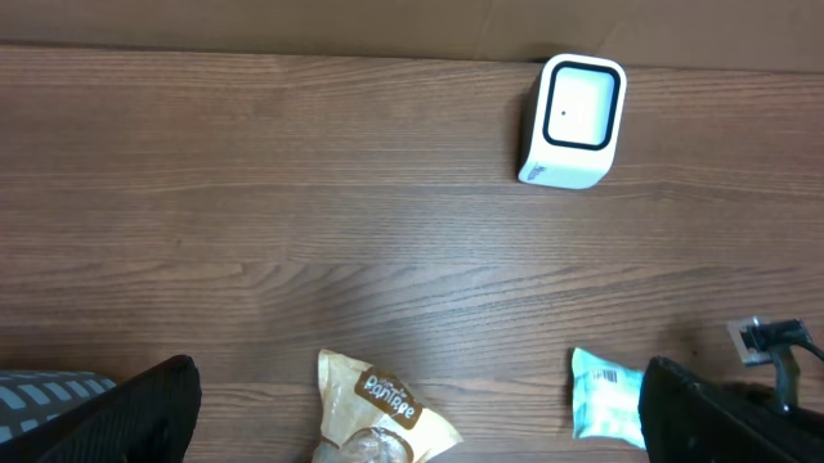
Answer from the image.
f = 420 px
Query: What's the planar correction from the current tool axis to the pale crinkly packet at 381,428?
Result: Left 3.0 cm and down 25.6 cm.
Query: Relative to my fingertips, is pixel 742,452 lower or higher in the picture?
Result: Lower.
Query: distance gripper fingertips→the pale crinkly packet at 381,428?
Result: 32.2 cm.
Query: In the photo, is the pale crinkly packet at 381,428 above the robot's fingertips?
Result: No.
